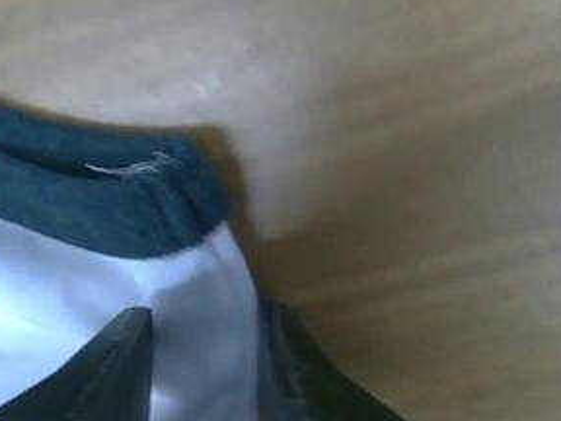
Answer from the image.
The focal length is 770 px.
[request] The spot at 448,227 is how far from the camera? Use a full sentence.
[reply] The distance from the camera to the spot at 448,227 is 0.140 m.
[request] Checking: how far is the spot at 413,172 from my camera right now? Use a full sentence.
[reply] Seen from the camera, the spot at 413,172 lies at a depth of 0.139 m.
[request] How far off is the spot at 133,388 from whoever took this picture? Use a full sentence.
[reply] Seen from the camera, the spot at 133,388 lies at a depth of 0.116 m.
